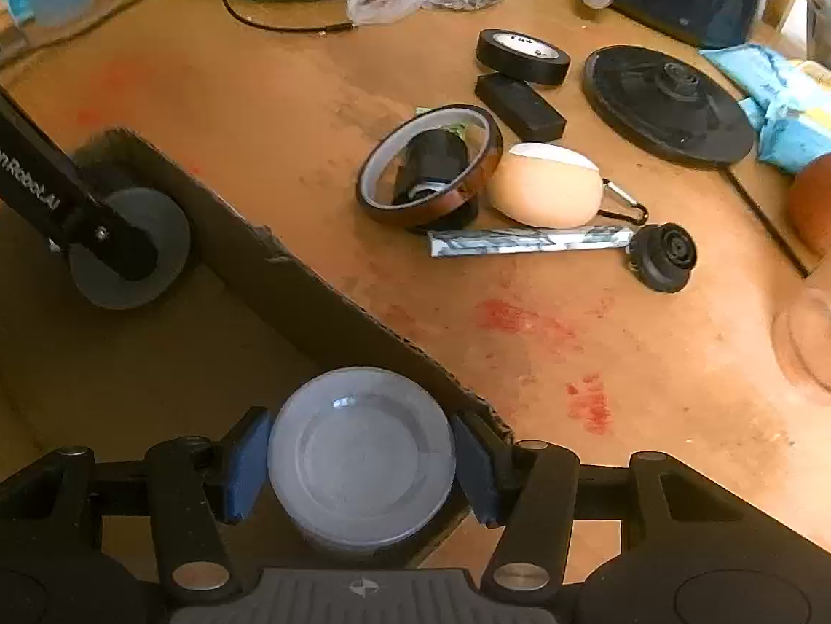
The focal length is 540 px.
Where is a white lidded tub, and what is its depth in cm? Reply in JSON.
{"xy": [363, 460], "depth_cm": 12.2}
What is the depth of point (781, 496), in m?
0.200
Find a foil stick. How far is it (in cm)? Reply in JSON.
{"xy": [530, 241], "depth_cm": 28.0}
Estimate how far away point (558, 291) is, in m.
0.276
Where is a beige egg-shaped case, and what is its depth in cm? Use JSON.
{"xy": [548, 186], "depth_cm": 26.2}
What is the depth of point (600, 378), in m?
0.246
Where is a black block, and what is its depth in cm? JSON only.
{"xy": [519, 106], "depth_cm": 35.0}
